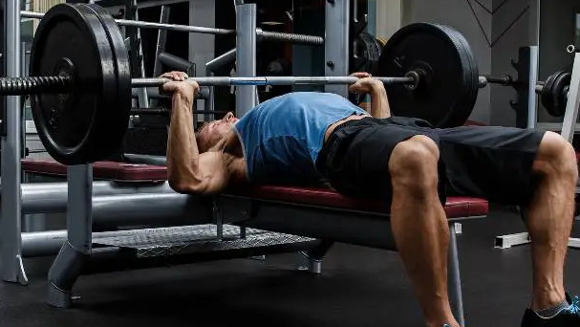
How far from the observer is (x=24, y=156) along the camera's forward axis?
5077 mm

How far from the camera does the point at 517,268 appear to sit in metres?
3.11

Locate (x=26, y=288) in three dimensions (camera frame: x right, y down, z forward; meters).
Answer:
(-0.89, 0.42, 2.63)

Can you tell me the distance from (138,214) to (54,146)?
60cm

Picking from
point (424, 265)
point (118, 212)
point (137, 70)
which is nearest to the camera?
point (424, 265)

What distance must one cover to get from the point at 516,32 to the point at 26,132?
4746 mm

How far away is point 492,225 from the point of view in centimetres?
453

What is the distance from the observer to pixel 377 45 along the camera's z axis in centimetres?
407

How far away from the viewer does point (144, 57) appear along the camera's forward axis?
5308mm

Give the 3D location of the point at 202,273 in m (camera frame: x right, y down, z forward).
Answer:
(-0.33, 0.42, 2.95)

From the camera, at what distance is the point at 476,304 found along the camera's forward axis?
2.45m

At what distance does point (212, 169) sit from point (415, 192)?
762mm

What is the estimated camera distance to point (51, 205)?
2802 millimetres

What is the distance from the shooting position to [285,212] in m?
2.19

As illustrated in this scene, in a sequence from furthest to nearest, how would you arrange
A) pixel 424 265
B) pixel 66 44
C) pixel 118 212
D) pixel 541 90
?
1. pixel 541 90
2. pixel 118 212
3. pixel 66 44
4. pixel 424 265

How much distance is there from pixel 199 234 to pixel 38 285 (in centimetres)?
58

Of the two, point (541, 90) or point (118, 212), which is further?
point (541, 90)

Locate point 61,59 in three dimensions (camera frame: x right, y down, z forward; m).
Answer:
(-0.59, -0.27, 2.02)

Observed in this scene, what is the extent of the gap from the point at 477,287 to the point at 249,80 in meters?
1.09

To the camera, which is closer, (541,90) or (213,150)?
(213,150)

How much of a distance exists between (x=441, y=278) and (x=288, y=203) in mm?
574

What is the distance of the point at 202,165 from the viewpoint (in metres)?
2.24

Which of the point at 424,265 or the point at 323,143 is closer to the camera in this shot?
the point at 424,265
